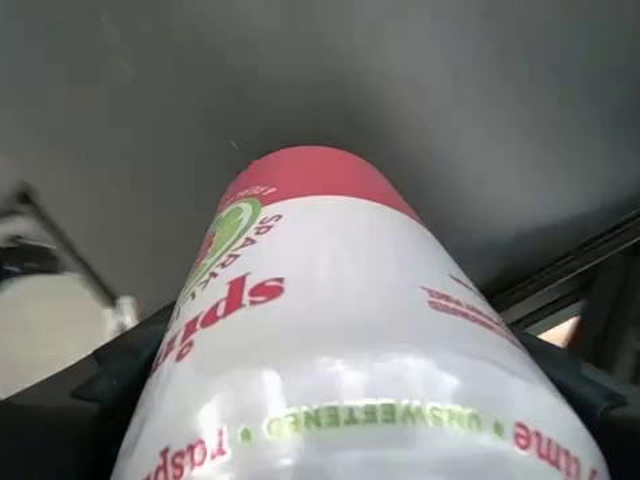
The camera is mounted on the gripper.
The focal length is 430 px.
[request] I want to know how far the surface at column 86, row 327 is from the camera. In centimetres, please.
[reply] 21.8cm
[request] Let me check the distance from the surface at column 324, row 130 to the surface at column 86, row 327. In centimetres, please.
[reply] 15.9cm
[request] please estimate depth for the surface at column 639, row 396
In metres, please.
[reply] 0.067m
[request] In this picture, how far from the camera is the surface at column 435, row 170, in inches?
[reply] 8.0in
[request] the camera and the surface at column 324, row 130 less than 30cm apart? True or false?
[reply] true
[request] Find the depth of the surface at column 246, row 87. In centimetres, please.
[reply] 19.4cm
